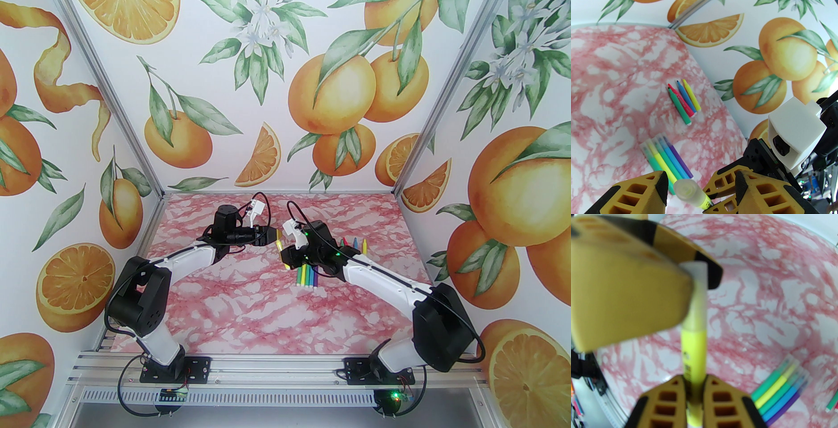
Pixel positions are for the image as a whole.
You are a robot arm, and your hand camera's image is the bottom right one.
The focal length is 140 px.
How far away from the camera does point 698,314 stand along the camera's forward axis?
70mm

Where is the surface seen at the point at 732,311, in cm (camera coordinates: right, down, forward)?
(6.6, -0.7, 24.9)

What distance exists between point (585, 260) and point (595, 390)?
542mm

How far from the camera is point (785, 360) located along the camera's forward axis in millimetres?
178

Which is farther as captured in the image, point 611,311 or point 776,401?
point 776,401

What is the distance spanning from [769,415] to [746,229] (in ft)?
1.367

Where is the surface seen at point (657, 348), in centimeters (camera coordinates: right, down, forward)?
(-8.1, 6.9, 28.4)

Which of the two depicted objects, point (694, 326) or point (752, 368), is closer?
point (694, 326)

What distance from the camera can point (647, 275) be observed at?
0.102 feet

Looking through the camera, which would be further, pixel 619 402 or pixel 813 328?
pixel 619 402

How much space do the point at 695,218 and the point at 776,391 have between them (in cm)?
53.4

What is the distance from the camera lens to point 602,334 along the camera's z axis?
0.105 feet

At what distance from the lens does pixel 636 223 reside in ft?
0.277

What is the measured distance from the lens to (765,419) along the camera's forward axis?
0.487 feet

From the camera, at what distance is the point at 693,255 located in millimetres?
86

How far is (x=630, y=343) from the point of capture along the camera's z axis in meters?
0.321

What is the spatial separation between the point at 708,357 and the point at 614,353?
0.279 m

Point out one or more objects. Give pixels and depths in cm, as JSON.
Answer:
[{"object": "frosted cap", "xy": [700, 301], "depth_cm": 6.9}, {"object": "yellow marker", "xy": [694, 349], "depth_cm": 7.3}]
